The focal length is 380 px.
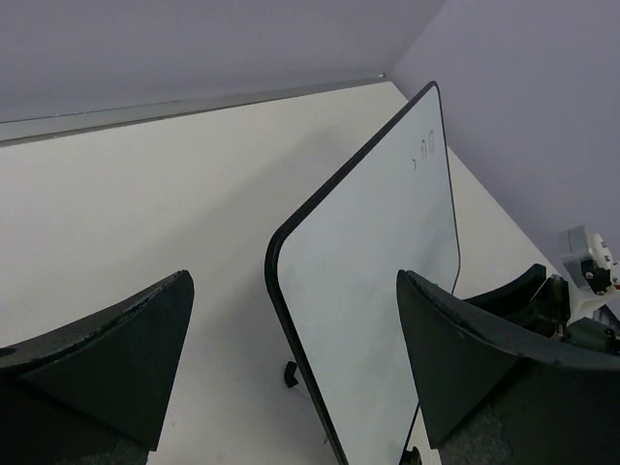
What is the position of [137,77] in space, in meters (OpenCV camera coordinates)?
(-0.207, -0.193, 0.457)

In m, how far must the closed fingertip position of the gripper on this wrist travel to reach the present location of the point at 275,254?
0.06

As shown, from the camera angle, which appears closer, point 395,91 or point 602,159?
point 602,159

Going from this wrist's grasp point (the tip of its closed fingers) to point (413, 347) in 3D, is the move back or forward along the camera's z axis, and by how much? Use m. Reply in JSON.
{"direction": "back", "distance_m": 0.020}

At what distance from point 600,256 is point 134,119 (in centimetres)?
52.1

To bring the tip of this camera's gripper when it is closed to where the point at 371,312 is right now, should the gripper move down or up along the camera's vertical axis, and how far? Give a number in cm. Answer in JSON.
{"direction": "down", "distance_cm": 4.5}

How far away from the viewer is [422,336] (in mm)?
118

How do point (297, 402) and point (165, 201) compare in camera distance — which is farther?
point (165, 201)

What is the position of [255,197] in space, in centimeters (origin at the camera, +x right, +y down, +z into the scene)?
(-6.9, -5.2, 50.2)

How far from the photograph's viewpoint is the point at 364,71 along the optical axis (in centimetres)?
86.2

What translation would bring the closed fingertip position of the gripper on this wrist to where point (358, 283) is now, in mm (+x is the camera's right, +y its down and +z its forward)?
(44, 19, 146)

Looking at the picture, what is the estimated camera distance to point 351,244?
0.934 ft

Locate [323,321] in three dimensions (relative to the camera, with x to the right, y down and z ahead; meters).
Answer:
(0.010, 0.055, 0.249)

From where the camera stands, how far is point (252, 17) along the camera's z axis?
19.33 inches

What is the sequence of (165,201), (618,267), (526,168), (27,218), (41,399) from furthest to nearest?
(526,168)
(165,201)
(27,218)
(618,267)
(41,399)

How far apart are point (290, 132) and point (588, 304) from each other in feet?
1.51

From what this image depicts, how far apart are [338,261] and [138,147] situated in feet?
1.02

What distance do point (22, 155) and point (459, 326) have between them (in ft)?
1.43

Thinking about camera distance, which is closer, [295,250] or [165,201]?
[295,250]

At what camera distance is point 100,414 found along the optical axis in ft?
0.27

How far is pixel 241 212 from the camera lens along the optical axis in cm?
47.7

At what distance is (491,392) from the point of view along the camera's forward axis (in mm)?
76

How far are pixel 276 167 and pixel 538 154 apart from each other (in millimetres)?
616

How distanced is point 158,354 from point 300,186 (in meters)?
0.46

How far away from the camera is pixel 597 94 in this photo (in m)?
0.73

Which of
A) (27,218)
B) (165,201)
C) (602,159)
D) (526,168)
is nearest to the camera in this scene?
(27,218)

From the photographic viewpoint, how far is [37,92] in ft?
1.28
